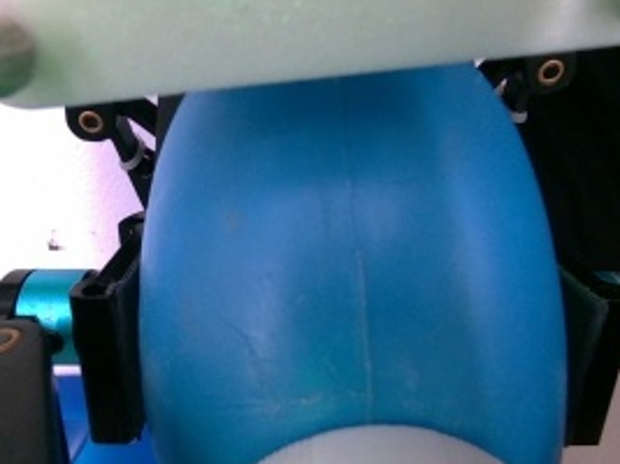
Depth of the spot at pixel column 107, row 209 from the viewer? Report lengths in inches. Maybe 10.8 inches.
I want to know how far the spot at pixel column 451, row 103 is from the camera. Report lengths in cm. Looks like 7.0 centimeters.
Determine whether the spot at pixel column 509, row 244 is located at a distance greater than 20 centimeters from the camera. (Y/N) N
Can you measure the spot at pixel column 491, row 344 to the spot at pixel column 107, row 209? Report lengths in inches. I get 9.9 inches.
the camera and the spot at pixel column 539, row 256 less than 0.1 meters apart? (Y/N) Y
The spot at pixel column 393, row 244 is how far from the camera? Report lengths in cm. Approximately 6.4 centimeters.
